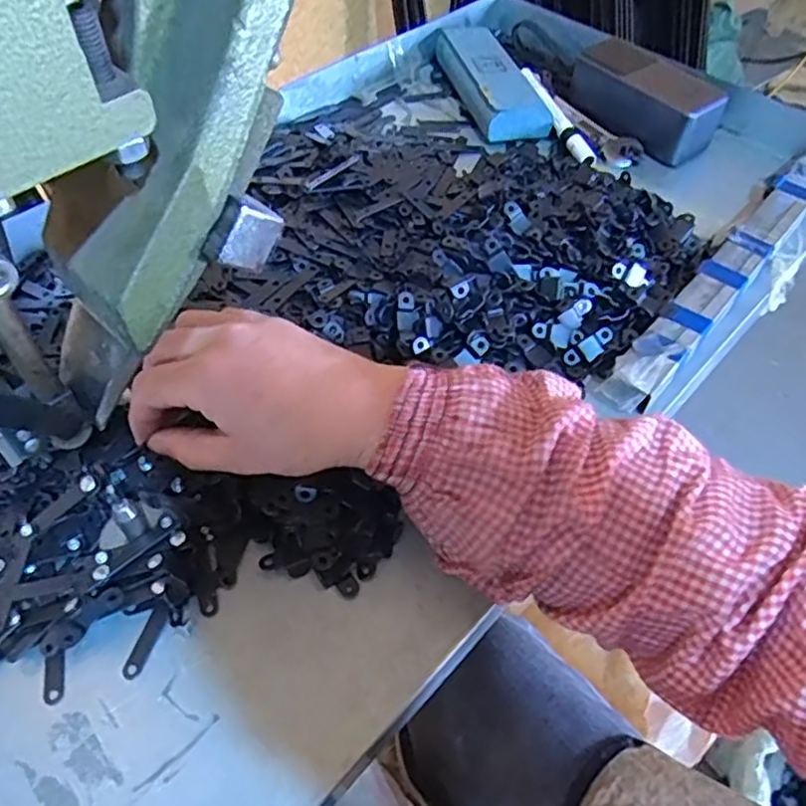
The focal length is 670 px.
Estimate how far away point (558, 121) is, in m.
0.587
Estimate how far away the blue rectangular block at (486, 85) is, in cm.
61.9
